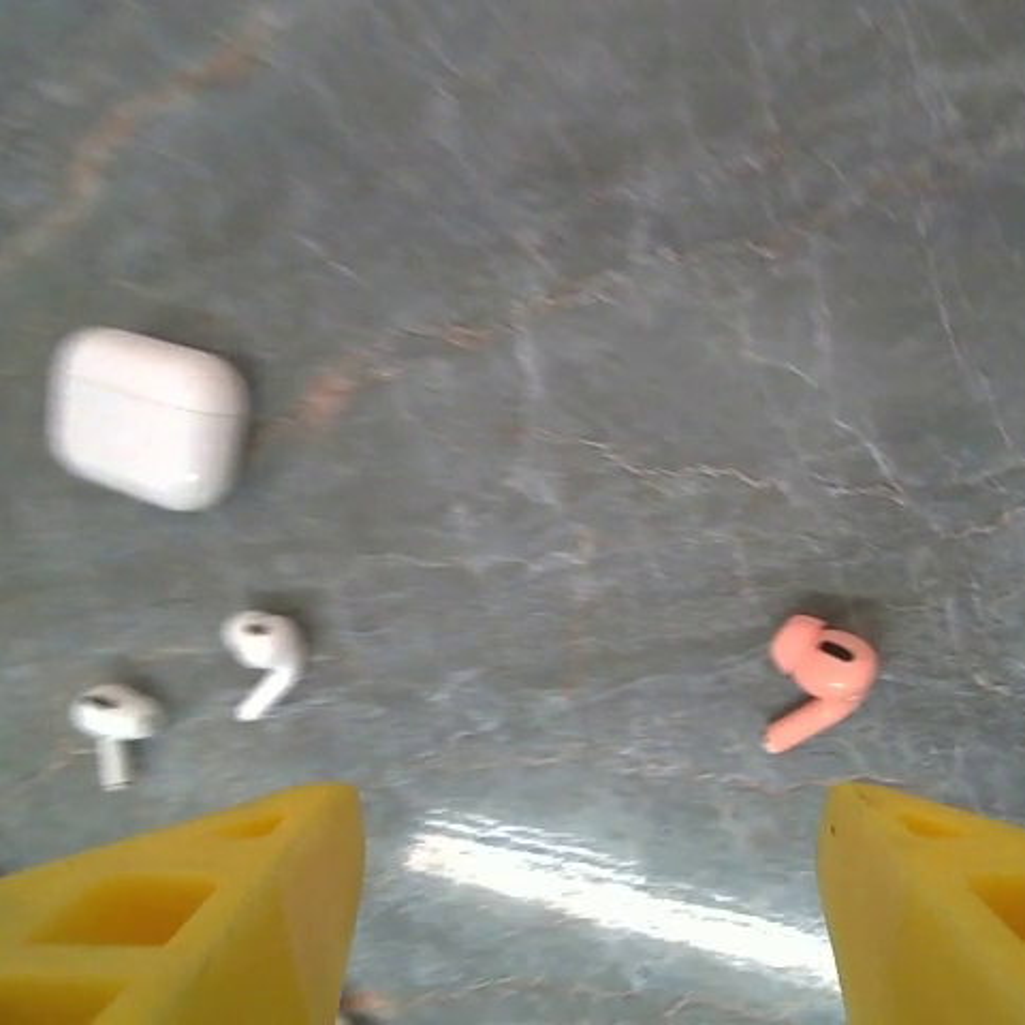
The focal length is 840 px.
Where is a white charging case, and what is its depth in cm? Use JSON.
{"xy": [144, 411], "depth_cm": 22.4}
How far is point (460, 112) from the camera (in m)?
0.207
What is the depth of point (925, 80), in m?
0.169
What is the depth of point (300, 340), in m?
0.227
